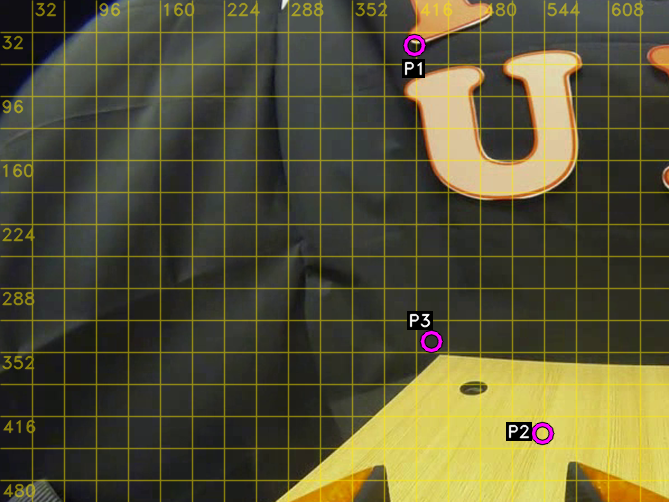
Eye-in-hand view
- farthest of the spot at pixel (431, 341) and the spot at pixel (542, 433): The spot at pixel (431, 341)
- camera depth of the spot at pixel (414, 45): 27 in
